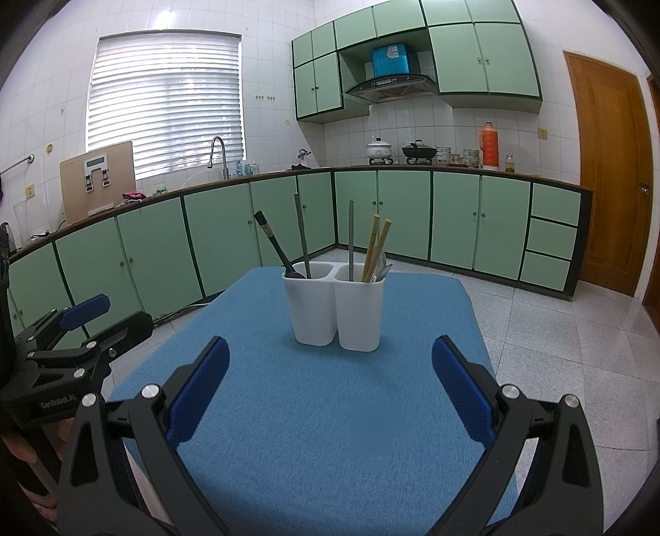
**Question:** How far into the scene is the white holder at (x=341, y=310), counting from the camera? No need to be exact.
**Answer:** 36 cm

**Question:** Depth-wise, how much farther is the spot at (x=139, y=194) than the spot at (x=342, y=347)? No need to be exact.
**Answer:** 70 cm

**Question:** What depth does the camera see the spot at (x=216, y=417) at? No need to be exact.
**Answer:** 26 cm

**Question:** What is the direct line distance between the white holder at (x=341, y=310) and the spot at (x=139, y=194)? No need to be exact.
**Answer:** 142 cm

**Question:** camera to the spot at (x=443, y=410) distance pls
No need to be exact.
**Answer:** 26 cm

